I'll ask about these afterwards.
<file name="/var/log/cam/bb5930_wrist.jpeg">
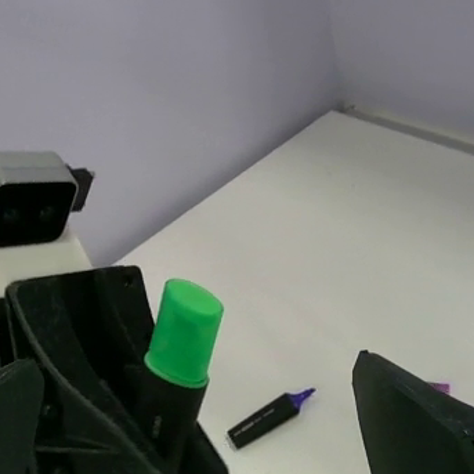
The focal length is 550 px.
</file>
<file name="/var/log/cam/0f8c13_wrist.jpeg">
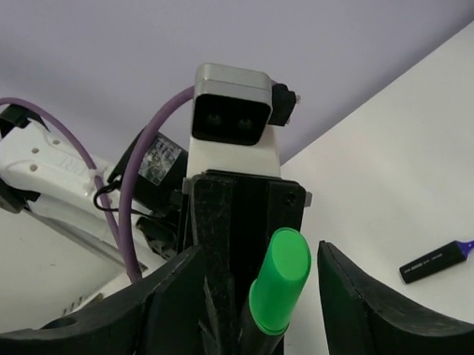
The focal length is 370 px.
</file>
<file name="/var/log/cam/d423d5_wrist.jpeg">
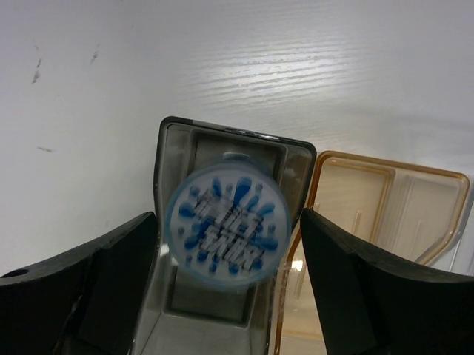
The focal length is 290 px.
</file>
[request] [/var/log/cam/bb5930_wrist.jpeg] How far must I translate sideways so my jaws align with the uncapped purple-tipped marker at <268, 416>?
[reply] right 59 mm
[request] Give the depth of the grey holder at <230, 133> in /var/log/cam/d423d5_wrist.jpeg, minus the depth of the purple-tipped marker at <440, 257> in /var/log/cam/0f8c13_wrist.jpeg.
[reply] -276 mm
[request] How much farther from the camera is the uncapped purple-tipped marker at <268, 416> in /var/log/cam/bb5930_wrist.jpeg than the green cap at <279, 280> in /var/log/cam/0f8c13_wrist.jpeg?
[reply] 422 mm
